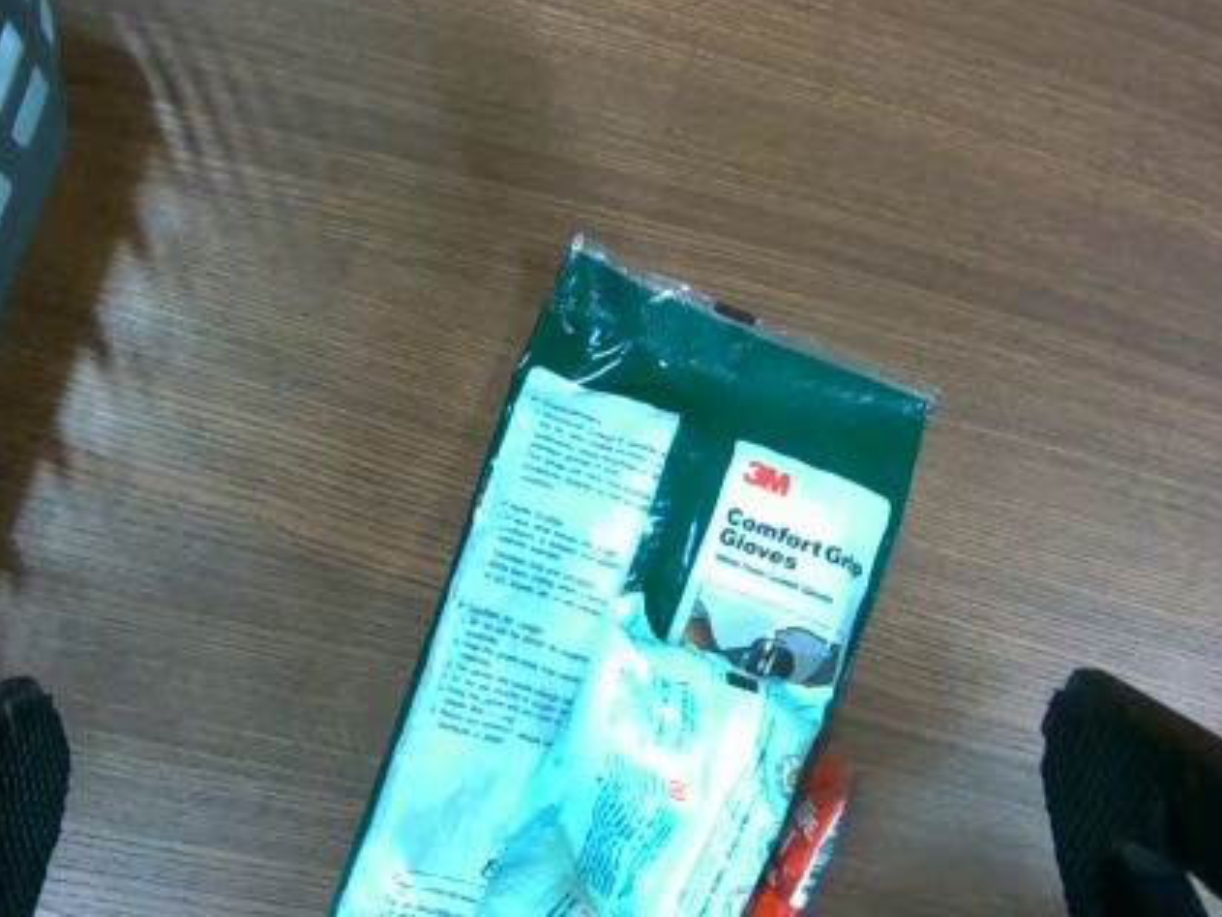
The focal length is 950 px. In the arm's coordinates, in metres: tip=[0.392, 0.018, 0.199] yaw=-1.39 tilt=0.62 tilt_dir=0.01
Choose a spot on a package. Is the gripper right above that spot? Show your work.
Package: pixel (692, 486)
Going straight down, the gripper lands at: (473, 600)
Offset right in the picture ≈ 0.069 m
Offset up in the picture ≈ 0.036 m
Picture right, in the arm's axes = (cos(yaw), sin(yaw)) = (cos(-1.39), sin(-1.39)) = (0.180, -0.984)
Picture up, in the arm's axes = (-sin(yaw), cos(yaw)) = (0.984, 0.180)
Move = offset right × picture right + offset up × picture up = 0.069 × (0.180, -0.984) + 0.036 × (0.984, 0.180) = (0.048, -0.061) m
New position = tip + move = (0.392, 0.018) + (0.048, -0.061) = (0.440, -0.043) m
Length of the move = √(0.048² + (-0.061)²) = 0.078 m
Lined up (within 0.02 m)? 0.078 ≥ 0.02, so no
